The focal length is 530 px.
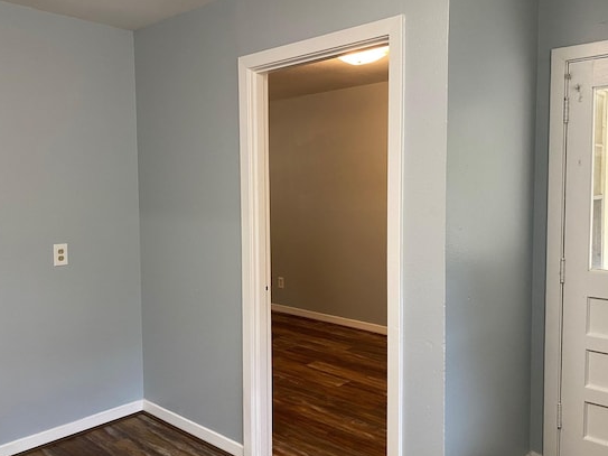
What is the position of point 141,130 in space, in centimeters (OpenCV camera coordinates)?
(-99, -59, 318)

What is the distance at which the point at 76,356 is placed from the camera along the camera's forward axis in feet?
9.91

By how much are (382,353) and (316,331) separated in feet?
3.11

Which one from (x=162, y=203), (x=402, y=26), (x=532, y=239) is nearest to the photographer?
(x=402, y=26)

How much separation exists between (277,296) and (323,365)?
207 cm

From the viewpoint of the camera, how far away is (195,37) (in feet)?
9.17

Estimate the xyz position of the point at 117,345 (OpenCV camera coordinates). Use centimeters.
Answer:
(-115, 72, 320)

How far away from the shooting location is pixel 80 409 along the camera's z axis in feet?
9.99

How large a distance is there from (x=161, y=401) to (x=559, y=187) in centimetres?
251

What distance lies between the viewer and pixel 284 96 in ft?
18.6

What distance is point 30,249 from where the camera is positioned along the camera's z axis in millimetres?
2793

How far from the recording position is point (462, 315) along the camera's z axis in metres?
2.08

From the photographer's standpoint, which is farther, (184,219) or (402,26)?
(184,219)

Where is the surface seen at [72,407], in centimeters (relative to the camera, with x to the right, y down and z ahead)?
(-134, 104, 301)

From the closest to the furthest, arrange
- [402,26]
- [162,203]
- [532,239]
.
1. [402,26]
2. [532,239]
3. [162,203]

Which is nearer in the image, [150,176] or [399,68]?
[399,68]

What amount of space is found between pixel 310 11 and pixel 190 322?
5.76 feet

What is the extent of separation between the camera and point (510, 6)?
225 centimetres

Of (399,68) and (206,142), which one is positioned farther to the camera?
(206,142)

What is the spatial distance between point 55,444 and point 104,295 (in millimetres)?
853

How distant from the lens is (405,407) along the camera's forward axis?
6.90 feet

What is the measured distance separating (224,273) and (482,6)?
5.60 ft

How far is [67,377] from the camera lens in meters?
2.98
